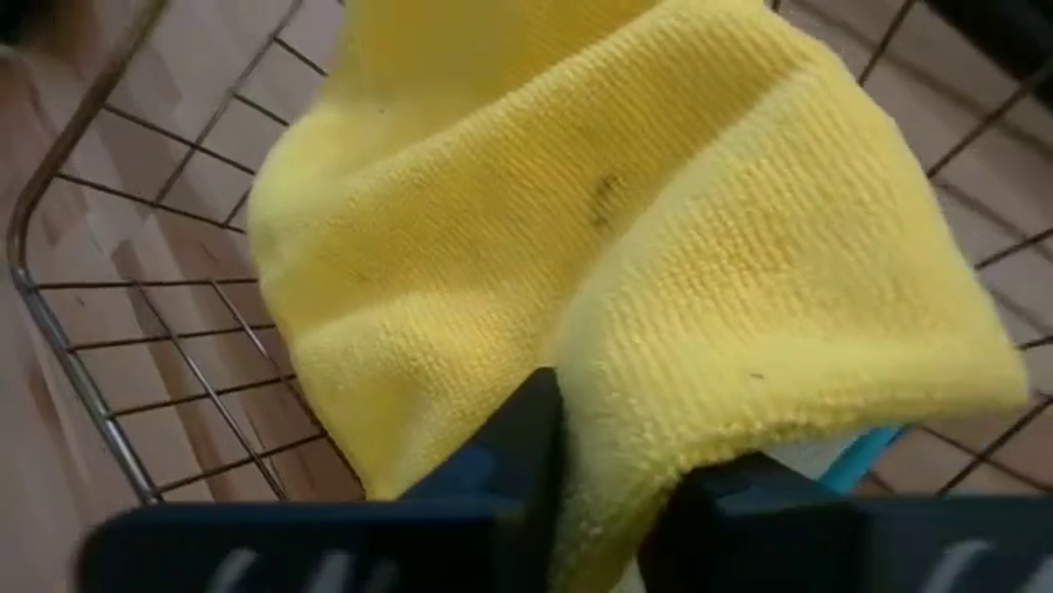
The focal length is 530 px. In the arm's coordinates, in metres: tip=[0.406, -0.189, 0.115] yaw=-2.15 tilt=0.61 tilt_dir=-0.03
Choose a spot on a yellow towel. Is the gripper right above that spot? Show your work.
Yellow towel: at (619, 389)
Spot straight below the gripper: (660, 385)
Offset right in the picture ≈ 0.013 m (measured parallel to the ground, though from here the point appears left of the landing spot)
Offset up in the picture ≈ 0.000 m
Picture right, in the arm's axes = (cos(yaw), sin(yaw)) = (cos(-2.15), sin(-2.15)) = (-0.547, -0.837)
Picture up, in the arm's axes = (-sin(yaw), cos(yaw)) = (0.837, -0.547)
Move = offset right * picture right + offset up * picture up = 0.013 * (-0.547, -0.837) + 0.000 * (0.837, -0.547) = (-0.007, -0.011) m
Target = tip + move = (0.406, -0.189) + (-0.007, -0.011) = (0.399, -0.200) m
Distance to move = sqrt((-0.007)^2 + (-0.011)^2) = 0.013 m
Lined up (within 0.02 m)? 0.013 < 0.02, so yes
